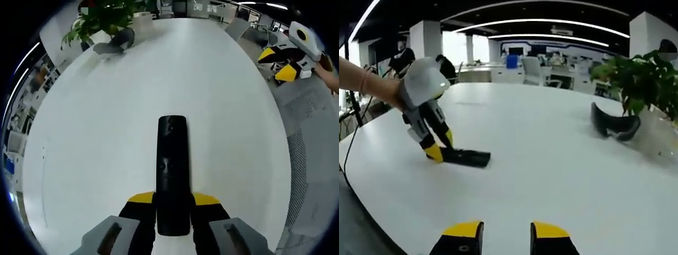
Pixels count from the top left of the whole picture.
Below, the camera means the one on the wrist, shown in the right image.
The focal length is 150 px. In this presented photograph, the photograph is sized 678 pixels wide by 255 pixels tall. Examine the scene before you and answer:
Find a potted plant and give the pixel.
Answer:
(644, 82)

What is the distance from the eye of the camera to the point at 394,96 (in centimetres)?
21.8

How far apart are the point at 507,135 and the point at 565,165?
0.564 feet

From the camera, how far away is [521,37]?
536.5cm

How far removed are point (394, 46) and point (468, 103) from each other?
1.592 m

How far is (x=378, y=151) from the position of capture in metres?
0.328

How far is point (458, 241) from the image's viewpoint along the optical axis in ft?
0.222

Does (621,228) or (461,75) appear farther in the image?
(461,75)

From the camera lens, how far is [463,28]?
4361 millimetres

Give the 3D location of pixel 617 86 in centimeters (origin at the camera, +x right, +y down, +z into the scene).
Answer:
(36.3, -15.1, 40.2)

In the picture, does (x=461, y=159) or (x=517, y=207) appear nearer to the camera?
(x=517, y=207)

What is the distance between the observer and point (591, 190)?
0.223m

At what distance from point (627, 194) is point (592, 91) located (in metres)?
2.546

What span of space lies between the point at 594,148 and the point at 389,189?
1.560ft

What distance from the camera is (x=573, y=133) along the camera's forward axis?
1.347 ft

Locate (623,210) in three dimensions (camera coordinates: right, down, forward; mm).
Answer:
(196, 129, 172)

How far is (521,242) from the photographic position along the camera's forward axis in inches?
5.83

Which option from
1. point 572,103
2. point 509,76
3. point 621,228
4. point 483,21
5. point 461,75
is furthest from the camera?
point 483,21
